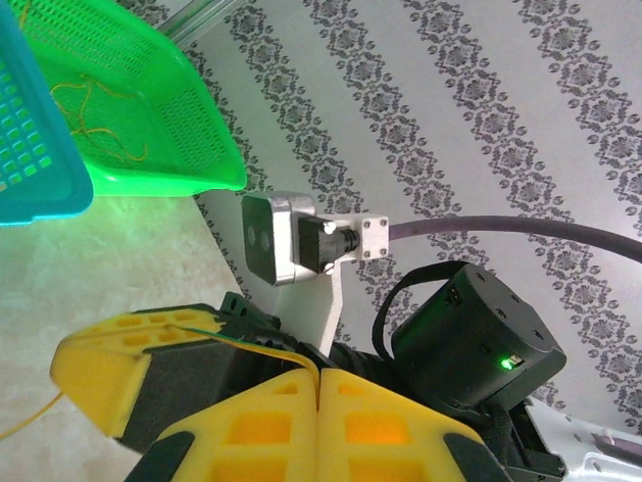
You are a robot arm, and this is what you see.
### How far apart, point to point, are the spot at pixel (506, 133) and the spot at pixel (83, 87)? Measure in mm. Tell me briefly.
Straight line: 608mm.

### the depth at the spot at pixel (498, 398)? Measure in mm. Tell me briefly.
Somewhere near 214mm.

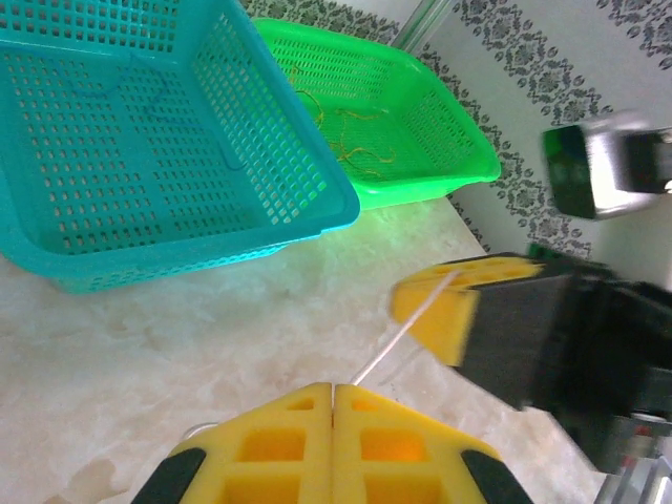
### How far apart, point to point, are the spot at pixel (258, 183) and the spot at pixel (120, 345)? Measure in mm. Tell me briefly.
Straight line: 210mm.

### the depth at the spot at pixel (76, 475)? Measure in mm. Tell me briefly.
Somewhere near 252mm.

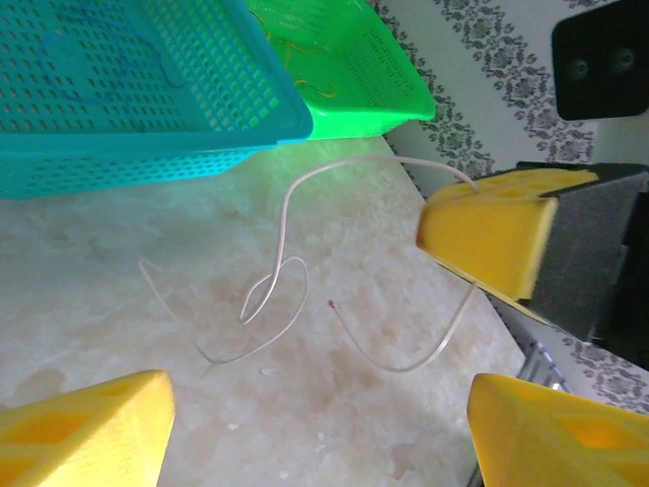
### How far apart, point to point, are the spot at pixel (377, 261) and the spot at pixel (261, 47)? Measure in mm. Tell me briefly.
Straight line: 277mm.

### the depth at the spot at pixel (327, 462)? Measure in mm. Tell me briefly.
Somewhere near 325mm.

